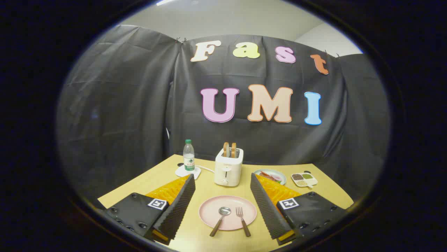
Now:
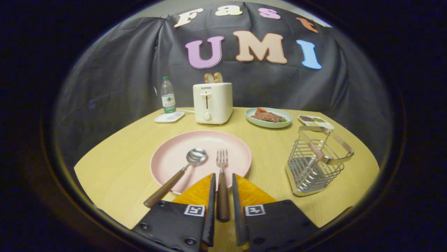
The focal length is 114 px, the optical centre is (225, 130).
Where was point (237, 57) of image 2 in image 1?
[248, 117]
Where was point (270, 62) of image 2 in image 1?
[276, 122]
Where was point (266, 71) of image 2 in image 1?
[271, 130]
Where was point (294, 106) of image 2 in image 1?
[291, 162]
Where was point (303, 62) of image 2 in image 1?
[305, 119]
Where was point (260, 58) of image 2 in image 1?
[269, 118]
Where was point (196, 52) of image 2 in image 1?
[211, 102]
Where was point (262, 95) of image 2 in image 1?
[265, 152]
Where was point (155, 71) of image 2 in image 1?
[169, 113]
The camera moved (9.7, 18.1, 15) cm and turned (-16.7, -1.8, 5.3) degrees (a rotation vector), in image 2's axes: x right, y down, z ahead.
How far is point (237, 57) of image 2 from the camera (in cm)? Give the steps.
In image 1: (248, 117)
Lens distortion: too large to triangulate
Depth by eye ≈ 61.3 cm
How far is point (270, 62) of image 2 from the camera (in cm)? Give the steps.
In image 1: (276, 122)
Lens distortion: too large to triangulate
Depth by eye ≈ 58.8 cm
